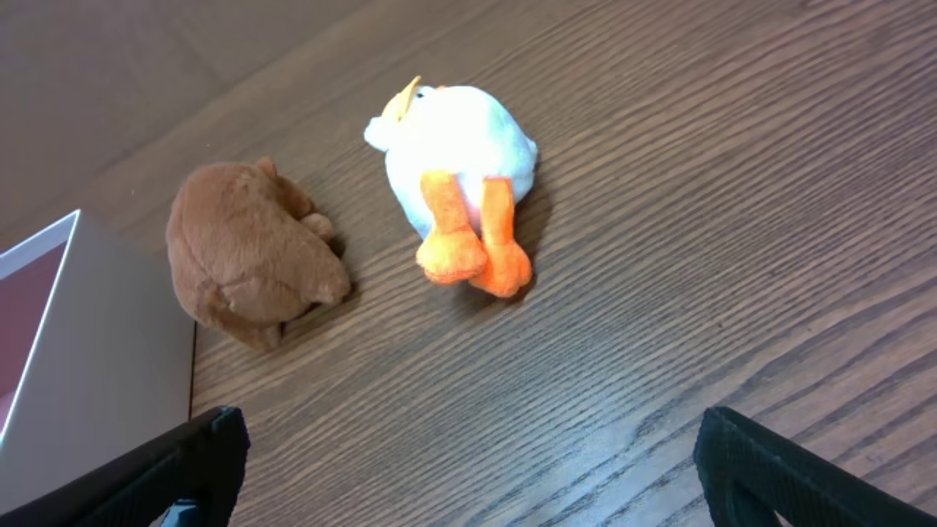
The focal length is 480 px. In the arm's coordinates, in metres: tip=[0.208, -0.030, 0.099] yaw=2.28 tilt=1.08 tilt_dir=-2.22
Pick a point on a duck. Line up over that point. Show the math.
Duck: at (453, 150)
Where the gripper would land: (568, 512)
Error right in the picture ≈ -0.026 m
Error up in the picture ≈ 0.148 m
Picture right, in the arm's axes = (cos(yaw), sin(yaw)) = (cos(2.28), sin(2.28)) = (-0.651, 0.759)
Picture up, in the arm's axes = (-sin(yaw), cos(yaw)) = (-0.759, -0.651)
Move = error right * picture right + error up * picture up = -0.026 * (-0.651, 0.759) + 0.148 * (-0.759, -0.651) = (-0.095, -0.116) m
New position = tip + move = (0.208, -0.030) + (-0.095, -0.116) = (0.113, -0.146) m
Length of the move = sqrt((-0.095)^2 + (-0.116)^2) = 0.150 m
Lined up before the move (within 0.02 m)? 0.150 >= 0.02, so no
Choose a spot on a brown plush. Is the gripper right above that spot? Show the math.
Brown plush: at (252, 251)
Where the gripper would land: (568, 512)
Error right in the picture ≈ -0.137 m
Error up in the picture ≈ 0.116 m
Picture right, in the arm's axes = (cos(yaw), sin(yaw)) = (cos(2.28), sin(2.28)) = (-0.651, 0.759)
Picture up, in the arm's axes = (-sin(yaw), cos(yaw)) = (-0.759, -0.651)
Move = error right * picture right + error up * picture up = -0.137 * (-0.651, 0.759) + 0.116 * (-0.759, -0.651) = (0.001, -0.179) m
New position = tip + move = (0.208, -0.030) + (0.001, -0.179) = (0.209, -0.209) m
Length of the move = sqrt(0.001^2 + (-0.179)^2) = 0.179 m
Lined up (within 0.02 m)? 0.179 >= 0.02, so no
